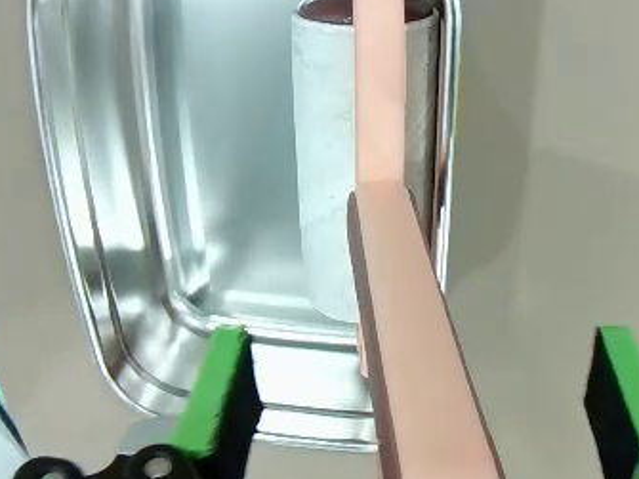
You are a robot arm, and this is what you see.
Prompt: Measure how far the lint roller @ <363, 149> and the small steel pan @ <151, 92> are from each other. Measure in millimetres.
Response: roughly 110 mm

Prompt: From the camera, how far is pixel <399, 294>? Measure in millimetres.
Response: Depth: 135 mm.

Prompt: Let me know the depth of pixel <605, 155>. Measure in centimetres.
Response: Somewhere near 23 cm.

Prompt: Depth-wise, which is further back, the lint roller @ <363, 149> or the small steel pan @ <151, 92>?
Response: The small steel pan is the farther one.

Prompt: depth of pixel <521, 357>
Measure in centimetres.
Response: Approximately 28 cm.

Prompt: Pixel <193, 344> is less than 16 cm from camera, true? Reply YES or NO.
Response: NO

